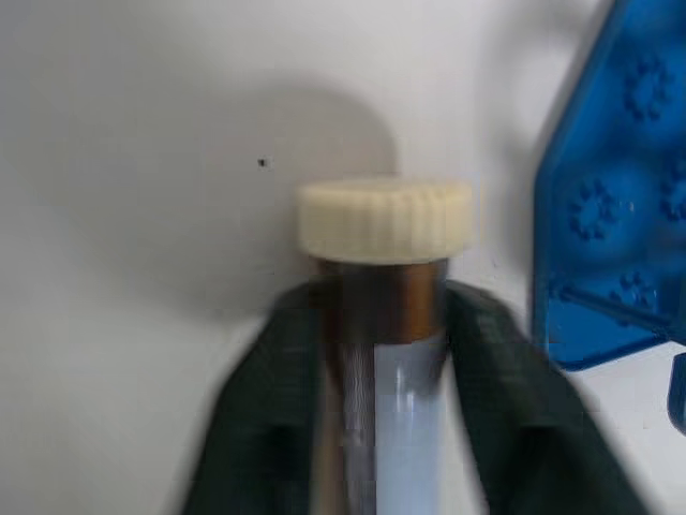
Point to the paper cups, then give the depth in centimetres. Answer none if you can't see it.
none
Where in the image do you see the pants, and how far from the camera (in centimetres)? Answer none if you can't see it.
none
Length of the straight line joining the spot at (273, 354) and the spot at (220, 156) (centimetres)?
4.6 cm
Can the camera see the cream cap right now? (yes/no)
yes
